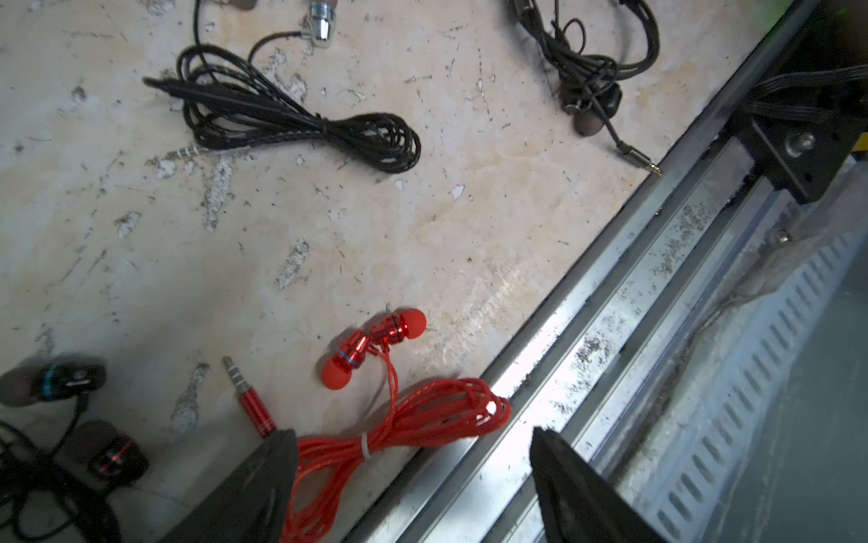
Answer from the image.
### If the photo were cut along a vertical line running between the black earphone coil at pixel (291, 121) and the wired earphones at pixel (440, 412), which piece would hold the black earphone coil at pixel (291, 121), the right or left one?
left

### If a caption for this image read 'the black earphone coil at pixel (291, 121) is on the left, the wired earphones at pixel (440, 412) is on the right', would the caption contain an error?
no

